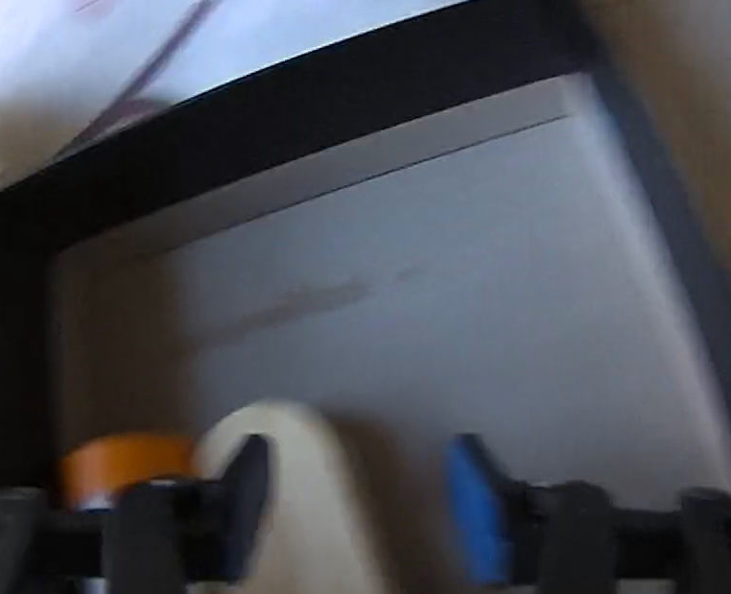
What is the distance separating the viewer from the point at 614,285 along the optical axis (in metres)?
0.216

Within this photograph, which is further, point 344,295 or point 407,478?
point 344,295

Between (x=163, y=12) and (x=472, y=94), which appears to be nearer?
(x=472, y=94)

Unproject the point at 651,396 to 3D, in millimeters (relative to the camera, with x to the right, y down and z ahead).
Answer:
(86, 30, 201)

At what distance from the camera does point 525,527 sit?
9.7 cm

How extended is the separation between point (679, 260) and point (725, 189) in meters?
0.267

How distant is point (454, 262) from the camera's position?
0.233 meters

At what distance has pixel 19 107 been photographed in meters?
0.328

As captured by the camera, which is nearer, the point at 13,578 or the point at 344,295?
the point at 13,578

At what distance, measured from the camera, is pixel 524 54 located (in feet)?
0.689

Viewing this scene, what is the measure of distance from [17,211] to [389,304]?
0.129 meters

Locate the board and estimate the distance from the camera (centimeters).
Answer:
(313, 531), 19.1 centimeters

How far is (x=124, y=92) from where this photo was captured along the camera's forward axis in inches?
12.06

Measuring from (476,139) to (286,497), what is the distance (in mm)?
134

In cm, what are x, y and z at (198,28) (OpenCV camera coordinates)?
(-7.7, -12.4, 30.8)

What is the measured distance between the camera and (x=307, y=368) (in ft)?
0.766

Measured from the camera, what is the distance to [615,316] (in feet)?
0.699

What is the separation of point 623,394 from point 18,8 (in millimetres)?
381
